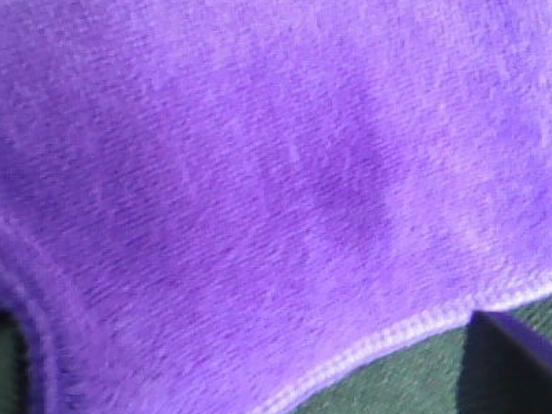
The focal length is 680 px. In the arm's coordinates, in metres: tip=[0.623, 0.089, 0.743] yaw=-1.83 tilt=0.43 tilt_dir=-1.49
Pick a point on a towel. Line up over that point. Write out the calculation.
Towel: pixel (235, 133)
Going straight down, the gripper lands at: (217, 334)
Offset right in the picture ≈ 0.003 m
Offset up in the picture ≈ 0.038 m
Picture right, in the arm's axes = (cos(yaw), sin(yaw)) = (cos(-1.83), sin(-1.83)) = (-0.256, -0.967)
Picture up, in the arm's axes = (-sin(yaw), cos(yaw)) = (0.967, -0.256)
Move = offset right × picture right + offset up × picture up = 0.003 × (-0.256, -0.967) + 0.038 × (0.967, -0.256) = (0.036, -0.013) m
Target = tip + move = (0.623, 0.089) + (0.036, -0.013) = (0.659, 0.076) m
Length of the move = √(0.036² + (-0.013)²) = 0.038 m
Already lined up (within 0.02 m)? 0.038 ≥ 0.02, so no
